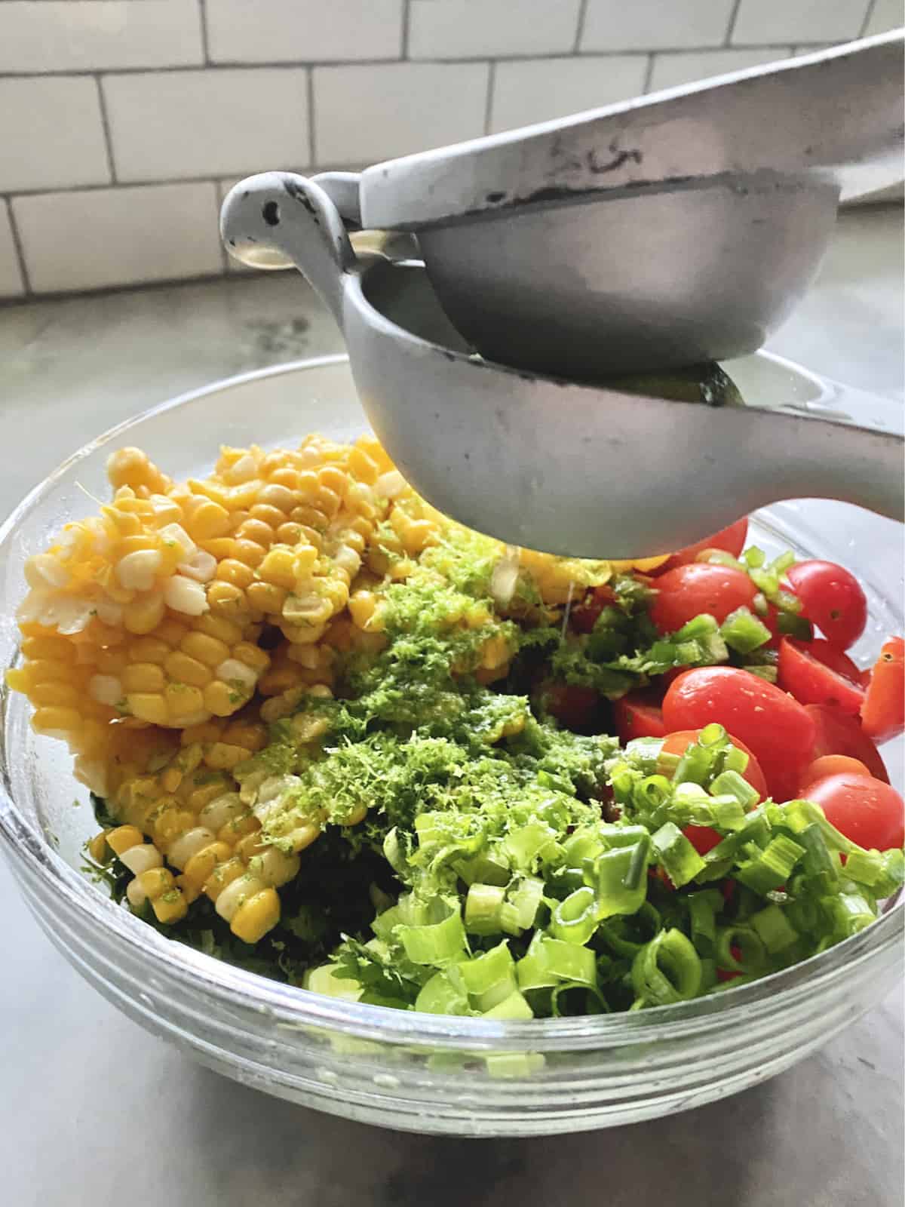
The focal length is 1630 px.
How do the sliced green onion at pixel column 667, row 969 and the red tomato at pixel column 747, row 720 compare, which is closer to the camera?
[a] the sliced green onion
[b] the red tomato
[a]
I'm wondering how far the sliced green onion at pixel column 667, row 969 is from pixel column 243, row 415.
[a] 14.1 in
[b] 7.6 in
[b]
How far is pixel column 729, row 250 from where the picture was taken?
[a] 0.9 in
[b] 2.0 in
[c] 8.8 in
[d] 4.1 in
[c]
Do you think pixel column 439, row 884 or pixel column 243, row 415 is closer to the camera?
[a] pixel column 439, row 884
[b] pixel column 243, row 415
[a]
